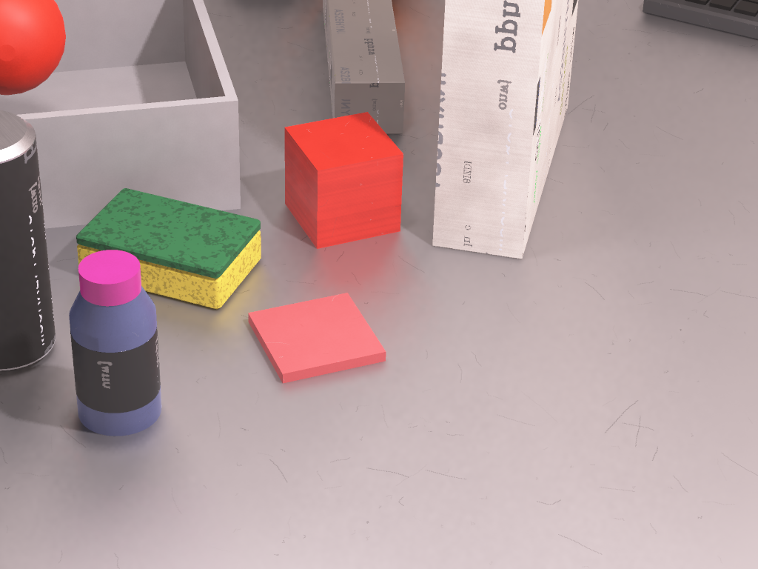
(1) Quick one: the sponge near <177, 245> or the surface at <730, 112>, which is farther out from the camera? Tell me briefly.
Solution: Looks like the surface at <730, 112>.
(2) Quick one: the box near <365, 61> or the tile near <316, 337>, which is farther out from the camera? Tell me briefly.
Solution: Looks like the box.
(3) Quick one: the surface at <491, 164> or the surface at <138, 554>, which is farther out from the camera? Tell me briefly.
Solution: Looks like the surface at <491, 164>.
